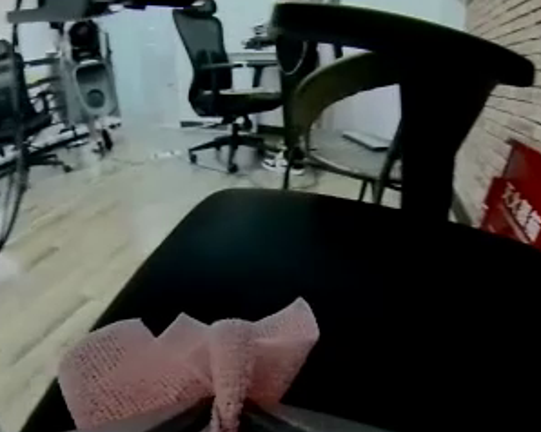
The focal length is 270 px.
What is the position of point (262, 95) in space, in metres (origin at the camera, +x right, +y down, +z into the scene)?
(-0.041, -0.828, 1.846)

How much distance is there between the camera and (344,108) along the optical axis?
264.4 centimetres

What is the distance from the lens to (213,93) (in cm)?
175.8

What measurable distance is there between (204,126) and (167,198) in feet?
7.255

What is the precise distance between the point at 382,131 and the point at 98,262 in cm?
262.3

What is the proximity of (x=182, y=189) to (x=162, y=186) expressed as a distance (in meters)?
0.157

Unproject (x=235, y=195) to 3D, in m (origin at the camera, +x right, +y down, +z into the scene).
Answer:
(-0.038, -0.023, 0.295)

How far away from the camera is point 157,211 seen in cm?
137.2

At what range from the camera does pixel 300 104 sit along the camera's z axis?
2.337ft

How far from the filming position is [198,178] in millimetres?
1799

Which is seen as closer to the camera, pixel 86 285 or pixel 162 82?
pixel 86 285

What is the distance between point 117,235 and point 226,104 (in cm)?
117.2

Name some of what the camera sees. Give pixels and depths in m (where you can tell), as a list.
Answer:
- cloth [186,358]
- seat [365,269]: 0.225 m

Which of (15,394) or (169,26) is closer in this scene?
(15,394)

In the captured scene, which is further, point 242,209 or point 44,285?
point 44,285

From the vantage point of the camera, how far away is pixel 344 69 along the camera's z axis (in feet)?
1.873

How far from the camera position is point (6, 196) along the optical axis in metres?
1.538

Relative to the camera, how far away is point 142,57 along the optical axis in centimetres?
332.3
